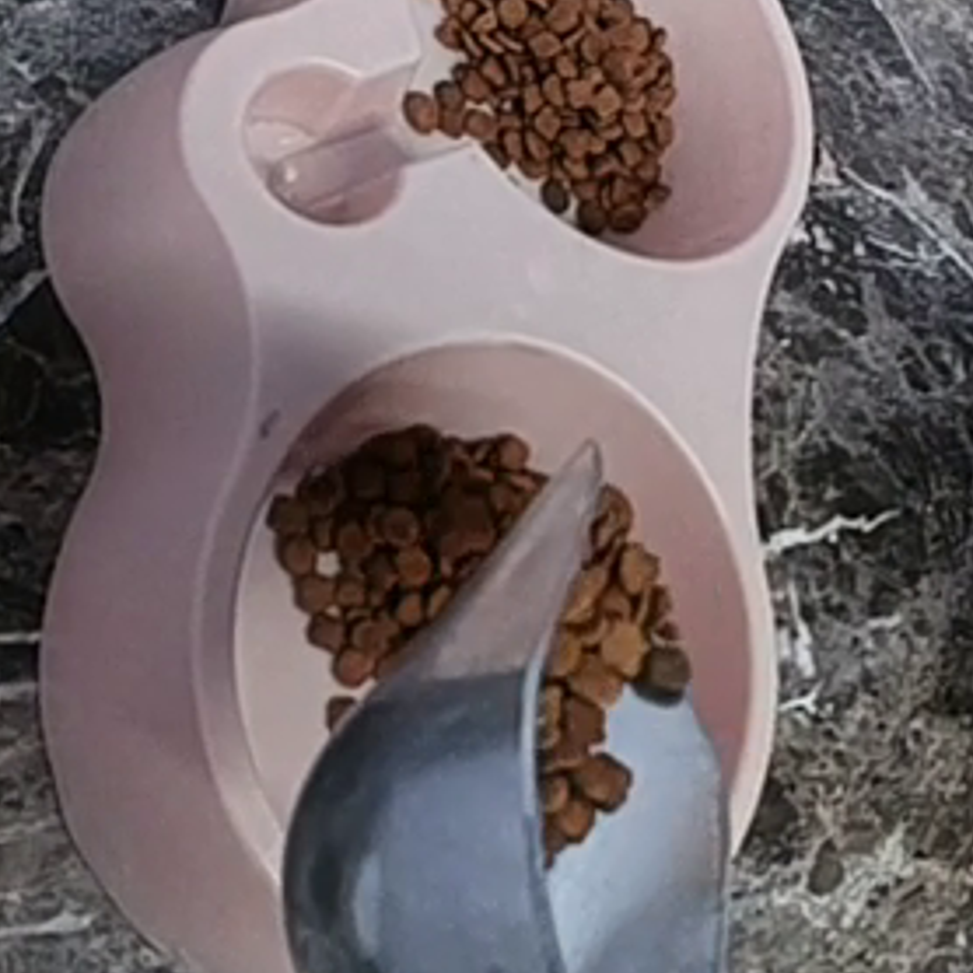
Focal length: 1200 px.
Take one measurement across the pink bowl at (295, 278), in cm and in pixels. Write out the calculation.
Actual span ~ 14.1 cm
Opposite edges: (103, 402), (747, 402)
Span in the image = 747 - 103 = 644 px
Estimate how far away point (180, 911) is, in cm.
20.1
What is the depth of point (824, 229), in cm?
39.3
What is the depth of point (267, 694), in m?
0.242
